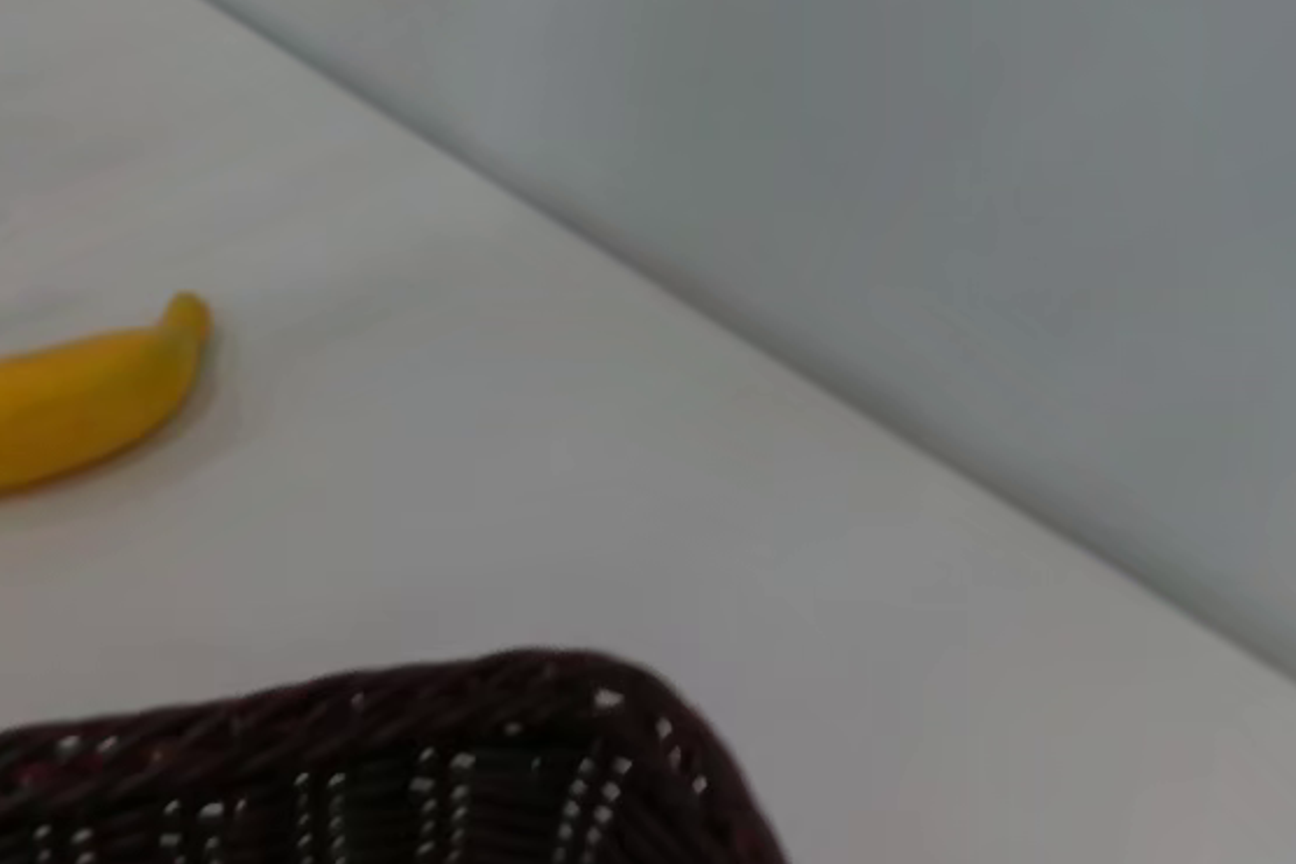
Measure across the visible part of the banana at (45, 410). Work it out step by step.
Actual size ≈ 3.9 cm
Opposite edges: (29, 354), (64, 473)
Size in pixels = √((64 - 29)² + (473 - 354)²) = 124 px
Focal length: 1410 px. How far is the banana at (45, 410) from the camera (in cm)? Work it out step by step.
Depth = focal length × actual size / size in pixels = 1410 × 3.9 / 124 = 44.3 cm
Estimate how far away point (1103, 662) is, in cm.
43.6
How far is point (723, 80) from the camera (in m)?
0.481
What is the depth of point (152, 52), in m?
0.675
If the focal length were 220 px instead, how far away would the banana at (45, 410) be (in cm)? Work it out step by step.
Depth = focal length × actual size / size in pixels = 220 × 3.9 / 124 = 6.9 cm
